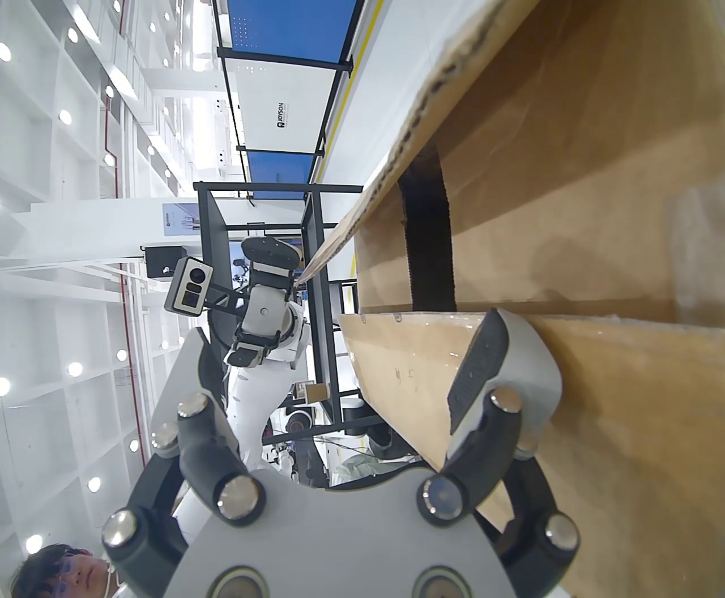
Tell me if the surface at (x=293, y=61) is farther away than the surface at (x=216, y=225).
Yep.
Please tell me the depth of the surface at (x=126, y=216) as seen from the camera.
3.01 m.
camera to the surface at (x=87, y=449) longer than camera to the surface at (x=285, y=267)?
Yep.
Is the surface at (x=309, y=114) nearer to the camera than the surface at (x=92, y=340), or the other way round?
The surface at (x=309, y=114).
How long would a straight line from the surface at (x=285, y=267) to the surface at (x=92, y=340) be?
5.09 m.
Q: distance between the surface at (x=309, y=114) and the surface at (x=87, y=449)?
4.96 m.
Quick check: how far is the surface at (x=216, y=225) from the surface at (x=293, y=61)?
1.83 m.
